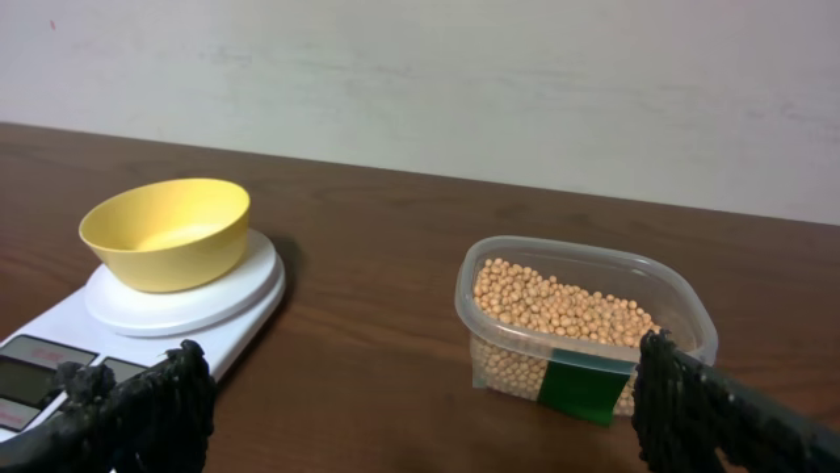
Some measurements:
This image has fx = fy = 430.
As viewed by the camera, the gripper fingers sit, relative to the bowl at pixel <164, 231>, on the right.
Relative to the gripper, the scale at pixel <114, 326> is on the left.
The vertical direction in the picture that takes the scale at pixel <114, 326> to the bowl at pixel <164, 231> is up.
